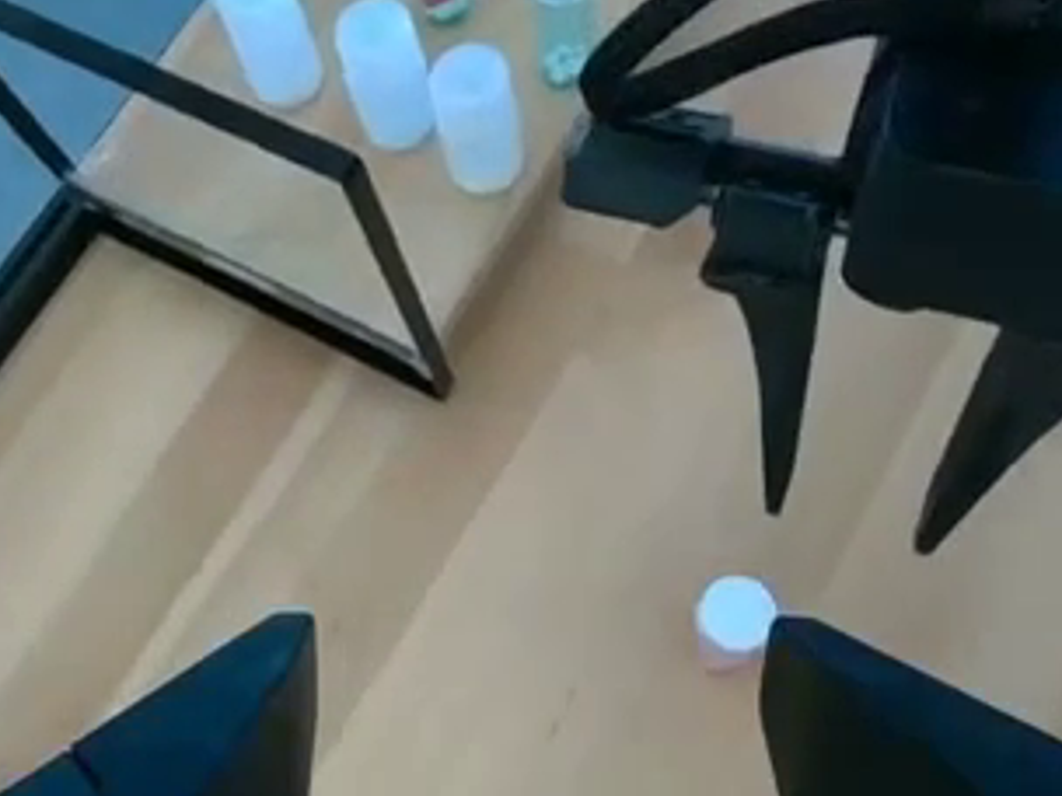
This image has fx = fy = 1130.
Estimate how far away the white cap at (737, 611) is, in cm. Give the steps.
Actual size ≈ 3.4 cm
Edge pixels: (737, 577), (737, 668)
Size in the image = 668 - 577 = 91 px
Distance from the camera = focal length * actual size / size in the image = 1130 * 3.4 / 91 = 42.2 cm
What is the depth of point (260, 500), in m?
0.506
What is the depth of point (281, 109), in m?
0.516
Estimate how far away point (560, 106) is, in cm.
49.5
